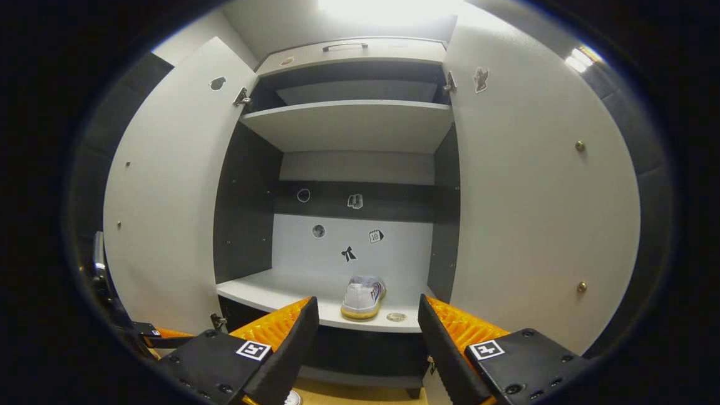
Q: Now determine: the surface at column 267, row 326 or the cabinet at column 356, row 127, which is farther from the camera?
A: the cabinet at column 356, row 127
Q: Depth estimate for the surface at column 234, row 158, please. (Unit: cm)
A: 39.7 cm
Q: Please tell me the depth of the surface at column 529, row 296 as seen from the camera. (Unit: cm)
A: 9.8 cm
Q: depth from camera for the surface at column 226, row 104
(Unit: cm)
A: 32.1 cm
